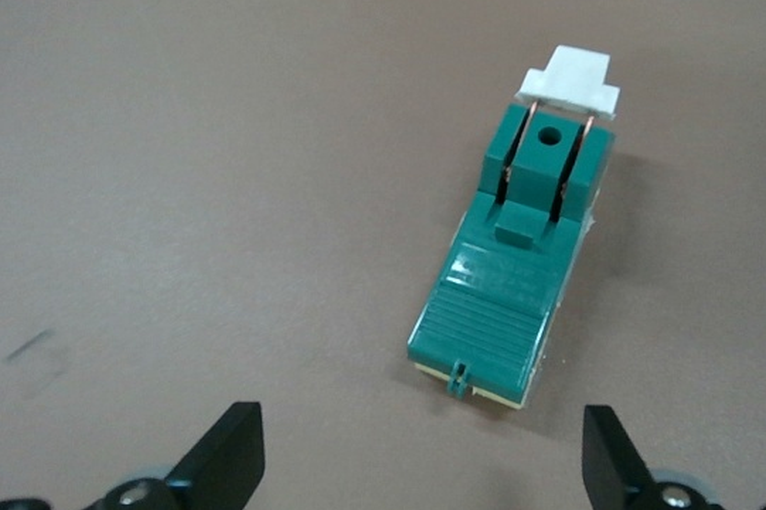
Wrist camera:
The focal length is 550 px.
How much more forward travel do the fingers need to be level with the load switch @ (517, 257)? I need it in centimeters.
4.2 cm
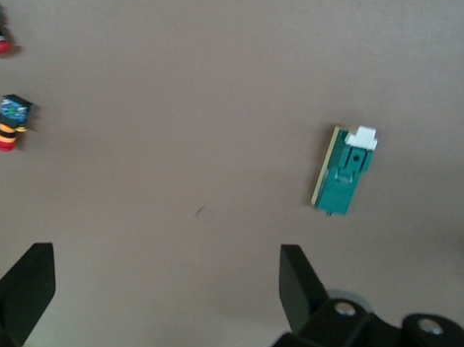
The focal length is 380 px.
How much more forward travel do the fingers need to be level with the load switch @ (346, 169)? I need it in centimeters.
34.9 cm
